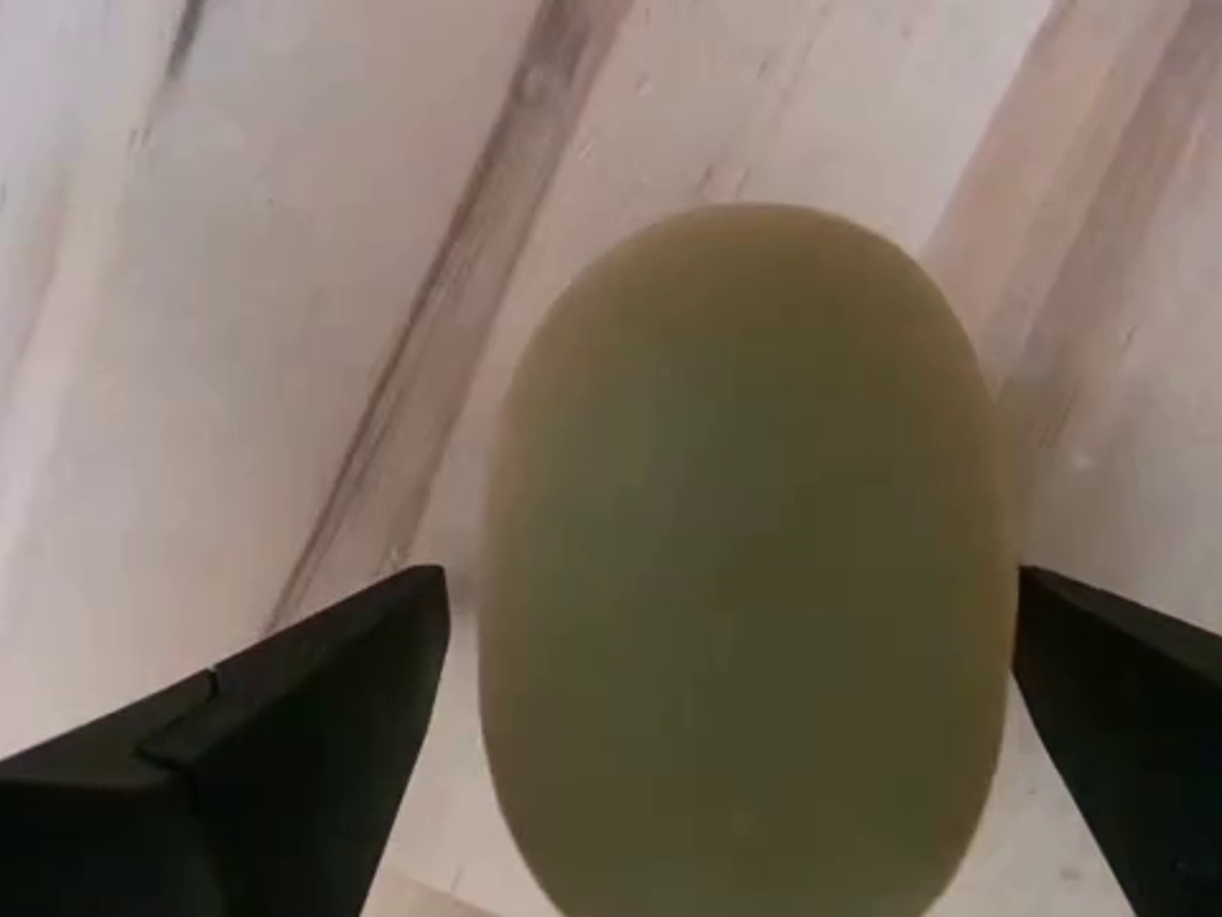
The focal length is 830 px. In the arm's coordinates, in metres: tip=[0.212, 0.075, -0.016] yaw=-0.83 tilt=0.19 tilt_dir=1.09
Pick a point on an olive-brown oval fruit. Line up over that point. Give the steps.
Olive-brown oval fruit: pixel (749, 546)
Going straight down, the gripper lands at: (734, 609)
Gap right in the picture: about 0.000 m
Gap up in the picture: about 0.019 m
Picture right, in the arm's axes = (cos(yaw), sin(yaw)) = (cos(-0.83), sin(-0.83)) = (0.675, -0.738)
Picture up, in the arm's axes = (-sin(yaw), cos(yaw)) = (0.738, 0.675)
Move = gap right * picture right + gap up * picture up = 0.000 * (0.675, -0.738) + 0.019 * (0.738, 0.675) = (0.014, 0.013) m
Target = tip + move = (0.212, 0.075) + (0.014, 0.013) = (0.226, 0.088) m
Distance to move = sqrt(0.014^2 + 0.013^2) = 0.019 m
Lined up to begin with (within 0.02 m)? 0.019 < 0.02, so yes
